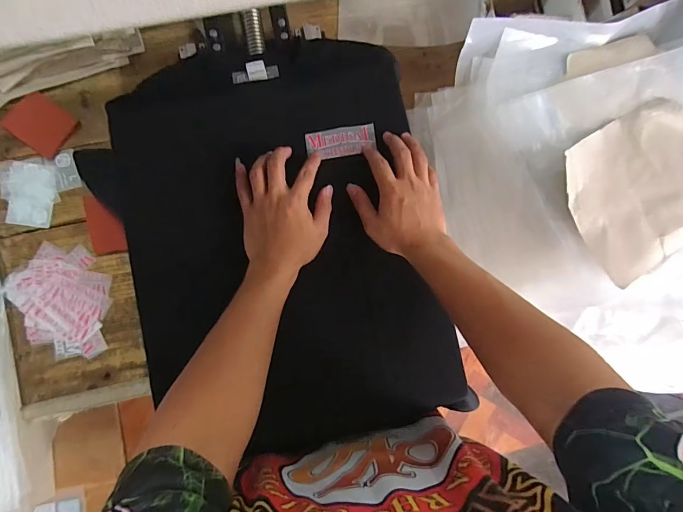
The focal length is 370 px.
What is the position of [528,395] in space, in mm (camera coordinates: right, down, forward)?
(171, 127, 338)

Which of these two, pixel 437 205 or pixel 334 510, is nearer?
pixel 334 510

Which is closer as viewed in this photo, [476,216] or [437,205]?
[437,205]

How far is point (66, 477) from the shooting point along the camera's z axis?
662mm

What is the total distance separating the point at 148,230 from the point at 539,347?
0.48 meters

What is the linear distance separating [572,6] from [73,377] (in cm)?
96.9

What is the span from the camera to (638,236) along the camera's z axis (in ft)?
1.82

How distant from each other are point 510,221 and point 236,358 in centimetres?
45.2

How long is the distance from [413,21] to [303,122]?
0.28 m

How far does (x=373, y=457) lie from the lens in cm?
38.7

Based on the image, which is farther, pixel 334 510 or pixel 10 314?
pixel 10 314

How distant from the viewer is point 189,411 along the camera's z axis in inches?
12.25

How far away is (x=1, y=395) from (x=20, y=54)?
57.5cm

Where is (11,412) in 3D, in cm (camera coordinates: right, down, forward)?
(-58.1, 27.6, 65.3)

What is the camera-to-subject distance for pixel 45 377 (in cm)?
58.6

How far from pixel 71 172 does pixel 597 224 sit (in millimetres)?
823

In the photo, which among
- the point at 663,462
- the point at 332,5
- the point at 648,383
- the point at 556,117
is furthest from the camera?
the point at 648,383

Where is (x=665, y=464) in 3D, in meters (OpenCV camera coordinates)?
(0.202, 0.129, 0.231)

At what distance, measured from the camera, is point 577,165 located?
21.17 inches

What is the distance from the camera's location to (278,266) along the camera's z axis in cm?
42.0

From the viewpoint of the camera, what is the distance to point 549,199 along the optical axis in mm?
546

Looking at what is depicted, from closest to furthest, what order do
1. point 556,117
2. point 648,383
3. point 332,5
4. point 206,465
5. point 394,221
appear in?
point 206,465 → point 394,221 → point 556,117 → point 332,5 → point 648,383

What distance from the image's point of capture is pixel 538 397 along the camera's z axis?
1.087 feet
